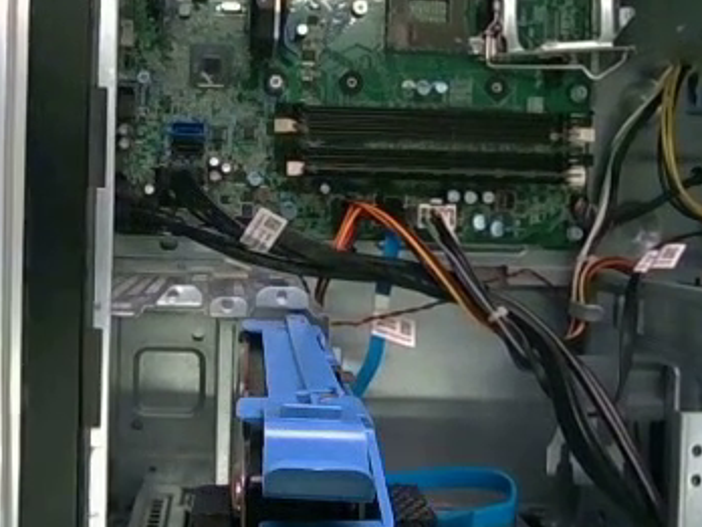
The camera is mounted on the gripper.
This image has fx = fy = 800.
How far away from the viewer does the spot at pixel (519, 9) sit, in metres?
0.419 metres.
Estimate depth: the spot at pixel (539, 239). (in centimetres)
I'd estimate 43.1 centimetres.
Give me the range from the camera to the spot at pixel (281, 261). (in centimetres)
Somewhere near 34.9 centimetres.
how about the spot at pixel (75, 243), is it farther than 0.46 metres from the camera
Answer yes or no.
No
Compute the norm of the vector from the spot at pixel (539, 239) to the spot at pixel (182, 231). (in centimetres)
It comes to 19.0 centimetres.
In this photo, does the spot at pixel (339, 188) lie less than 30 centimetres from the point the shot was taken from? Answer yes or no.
No
